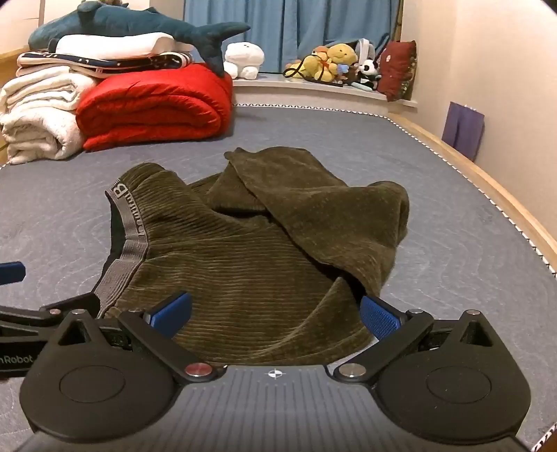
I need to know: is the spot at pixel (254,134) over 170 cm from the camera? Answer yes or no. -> No.
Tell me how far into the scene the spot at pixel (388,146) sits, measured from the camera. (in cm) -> About 91.5 cm from the camera.
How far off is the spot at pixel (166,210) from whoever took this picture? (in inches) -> Depth: 16.5 in.
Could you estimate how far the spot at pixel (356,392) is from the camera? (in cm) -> About 5.0 cm from the camera.
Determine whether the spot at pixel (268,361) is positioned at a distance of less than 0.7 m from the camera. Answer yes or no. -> Yes.
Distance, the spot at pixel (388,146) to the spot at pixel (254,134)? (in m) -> Roughly 0.517 m in a straight line.
